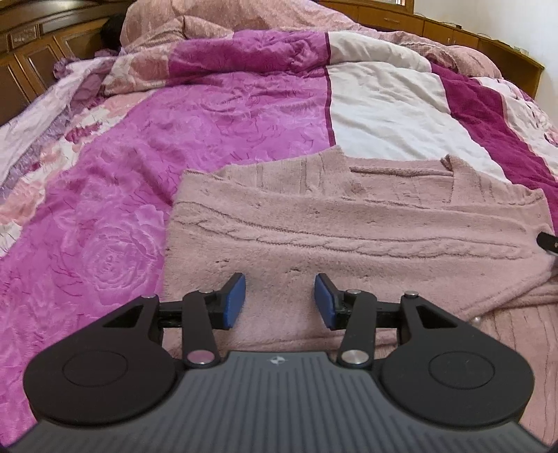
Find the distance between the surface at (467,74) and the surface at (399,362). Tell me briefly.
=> Approximately 94.1 cm.
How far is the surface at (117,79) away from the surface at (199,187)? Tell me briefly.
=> Around 60.3 cm.
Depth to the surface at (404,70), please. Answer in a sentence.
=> It's about 49.1 cm away.
